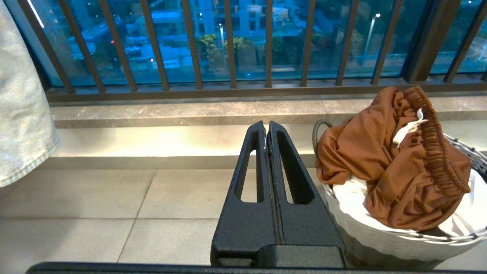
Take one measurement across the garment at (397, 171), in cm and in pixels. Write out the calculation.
True span ≈ 26.5 cm
Edge pixels: (356, 115), (437, 226)
Apparent span = √((437 - 356)² + (226 - 115)²) = 137 px
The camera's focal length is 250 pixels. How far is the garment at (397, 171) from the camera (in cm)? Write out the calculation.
Distance = focal length × true span / apparent span = 250 × 26.5 / 137 = 48.4 cm
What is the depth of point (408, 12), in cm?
78.3
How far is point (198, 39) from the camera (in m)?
0.848
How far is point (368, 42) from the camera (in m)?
0.841
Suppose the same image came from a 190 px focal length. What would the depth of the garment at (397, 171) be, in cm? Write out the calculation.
Distance = focal length × true span / apparent span = 190 × 26.5 / 137 = 36.8 cm
